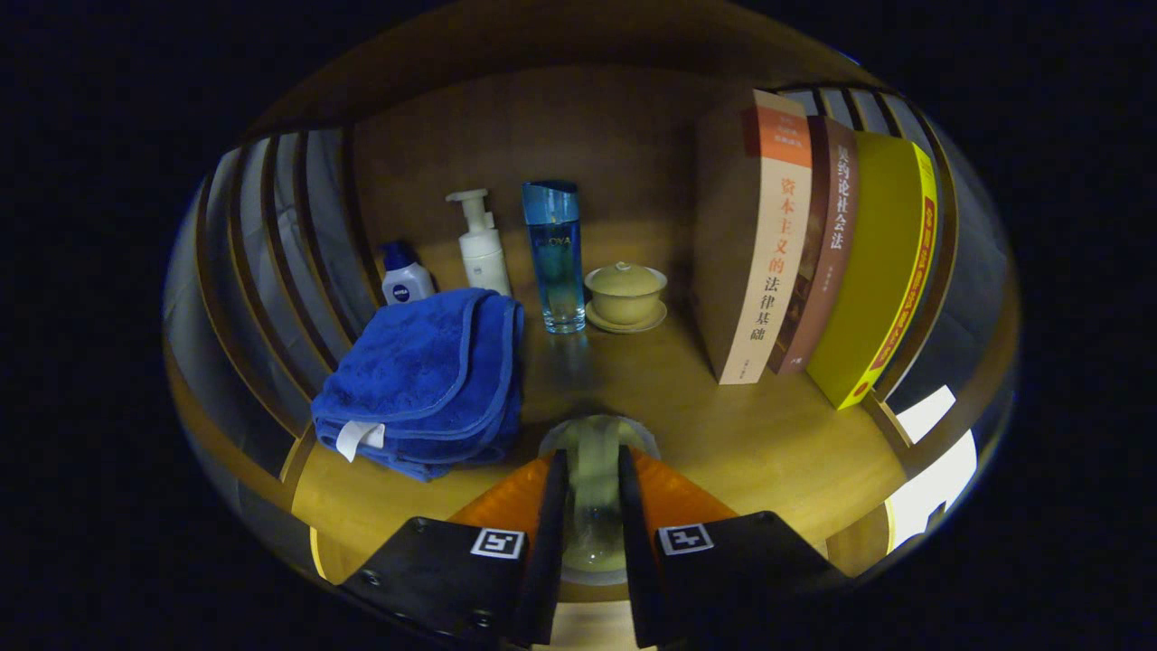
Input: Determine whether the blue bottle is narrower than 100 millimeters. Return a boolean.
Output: True
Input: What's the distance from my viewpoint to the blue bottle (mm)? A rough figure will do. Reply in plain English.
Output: Somewhere near 239 millimeters.
